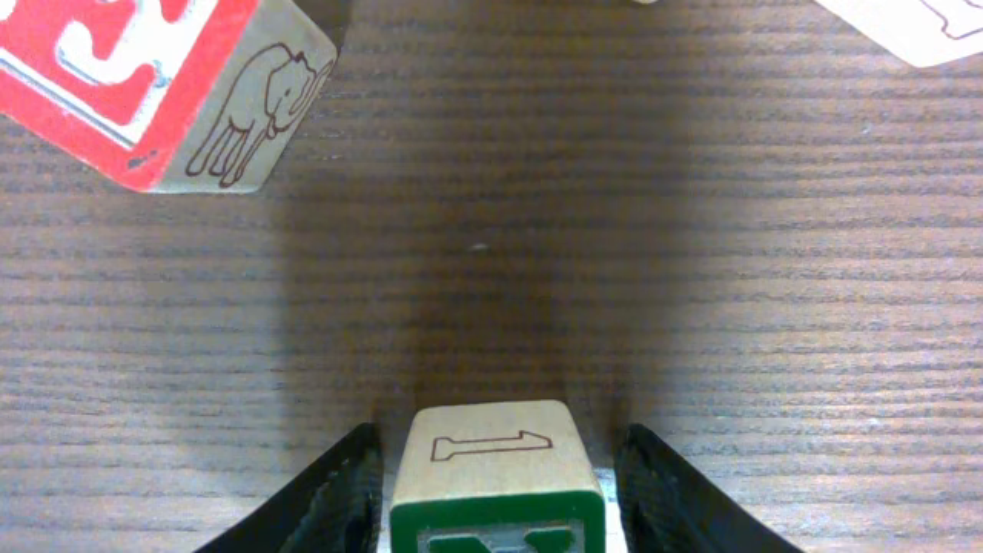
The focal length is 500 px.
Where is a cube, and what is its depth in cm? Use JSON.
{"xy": [496, 483], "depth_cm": 7.0}
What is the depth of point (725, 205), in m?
0.091
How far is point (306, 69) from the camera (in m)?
0.076
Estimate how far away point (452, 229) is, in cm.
9.1
